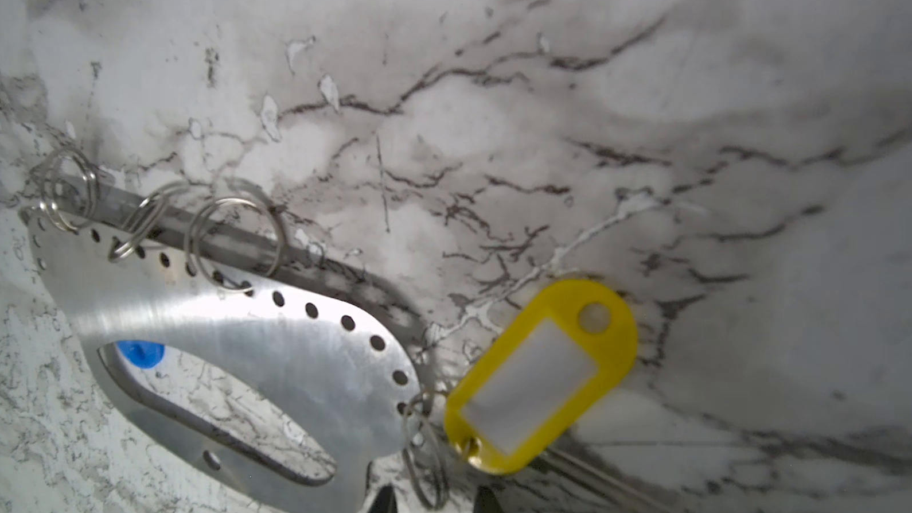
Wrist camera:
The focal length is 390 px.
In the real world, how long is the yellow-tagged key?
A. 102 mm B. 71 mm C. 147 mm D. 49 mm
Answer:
D
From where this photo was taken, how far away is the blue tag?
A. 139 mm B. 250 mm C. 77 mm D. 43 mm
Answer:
A
